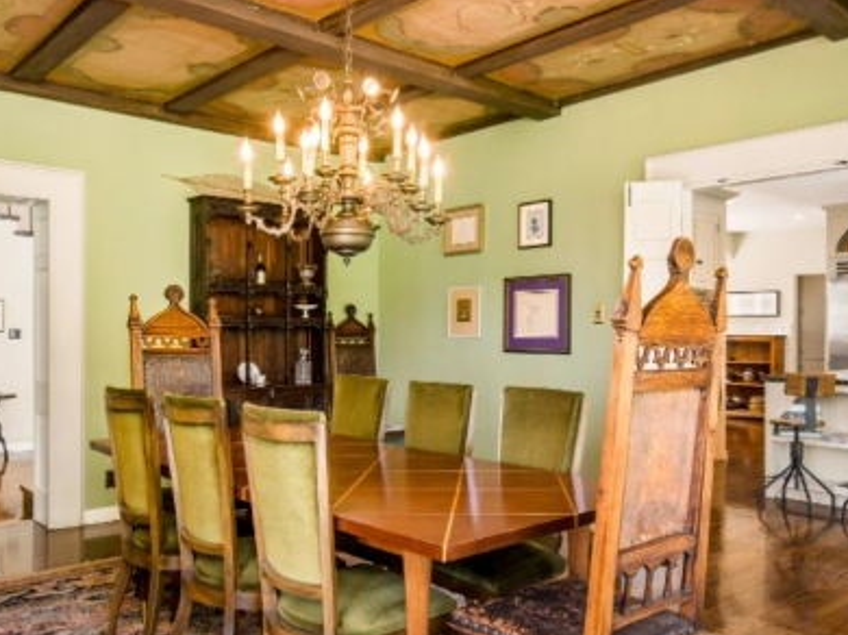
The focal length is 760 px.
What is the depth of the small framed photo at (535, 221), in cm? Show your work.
Opposite edges: (535, 200), (535, 248)
Actual size ≈ 33.6 cm
Size in the image = 248 - 200 = 48 px
Depth = focal length * actual size / size in the image = 760 * 33.6 / 48 = 532.0 cm
